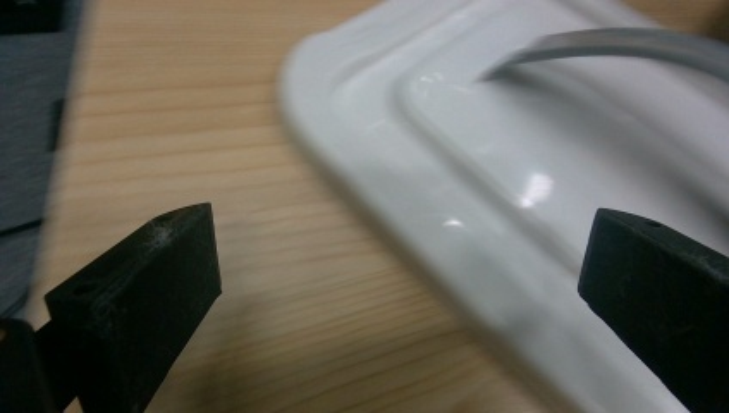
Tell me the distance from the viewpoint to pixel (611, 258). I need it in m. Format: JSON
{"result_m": 0.080}
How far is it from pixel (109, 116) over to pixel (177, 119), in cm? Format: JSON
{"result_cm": 2.5}
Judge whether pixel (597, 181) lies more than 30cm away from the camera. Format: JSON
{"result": false}
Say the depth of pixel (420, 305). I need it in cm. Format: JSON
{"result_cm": 11.8}
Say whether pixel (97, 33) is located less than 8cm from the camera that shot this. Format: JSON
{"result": false}
